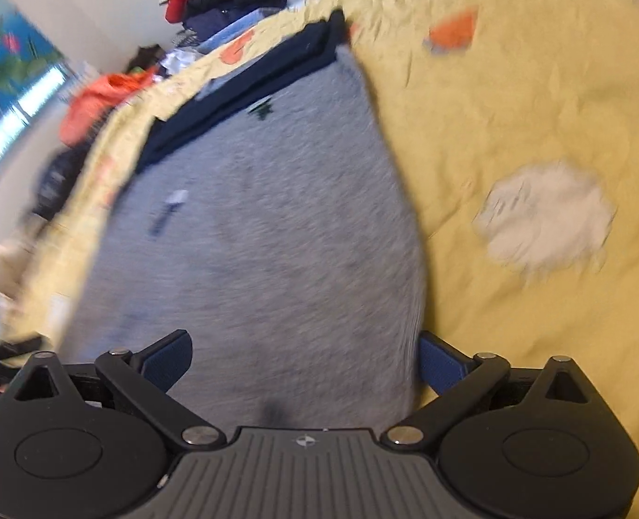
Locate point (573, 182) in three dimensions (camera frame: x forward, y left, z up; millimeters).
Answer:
(141, -132, 38)

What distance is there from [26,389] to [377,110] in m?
0.278

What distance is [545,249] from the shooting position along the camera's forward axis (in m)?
0.137

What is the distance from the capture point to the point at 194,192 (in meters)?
0.340

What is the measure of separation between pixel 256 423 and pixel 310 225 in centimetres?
12.5

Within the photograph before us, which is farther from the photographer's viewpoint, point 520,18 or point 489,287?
point 520,18

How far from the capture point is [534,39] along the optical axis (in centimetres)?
20.5

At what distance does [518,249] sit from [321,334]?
0.347 feet

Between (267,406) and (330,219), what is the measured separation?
0.117 m

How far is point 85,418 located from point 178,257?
0.251 m

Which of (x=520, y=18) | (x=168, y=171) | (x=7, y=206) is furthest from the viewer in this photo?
(x=7, y=206)

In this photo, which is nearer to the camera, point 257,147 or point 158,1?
point 257,147

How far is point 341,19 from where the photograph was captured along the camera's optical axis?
0.389m

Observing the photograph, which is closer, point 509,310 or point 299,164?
point 509,310

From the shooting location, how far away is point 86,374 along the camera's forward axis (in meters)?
0.072

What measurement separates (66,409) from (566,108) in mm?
265

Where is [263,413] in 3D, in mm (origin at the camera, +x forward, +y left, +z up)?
(164, 28, -78)

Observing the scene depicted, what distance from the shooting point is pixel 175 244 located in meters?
0.305

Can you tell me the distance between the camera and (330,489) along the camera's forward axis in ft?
0.146

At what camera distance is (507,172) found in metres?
0.167

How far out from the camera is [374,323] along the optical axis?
162 mm

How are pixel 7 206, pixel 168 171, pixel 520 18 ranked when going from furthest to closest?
pixel 7 206, pixel 168 171, pixel 520 18

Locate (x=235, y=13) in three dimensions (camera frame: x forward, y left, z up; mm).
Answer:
(1368, 403, 1217)
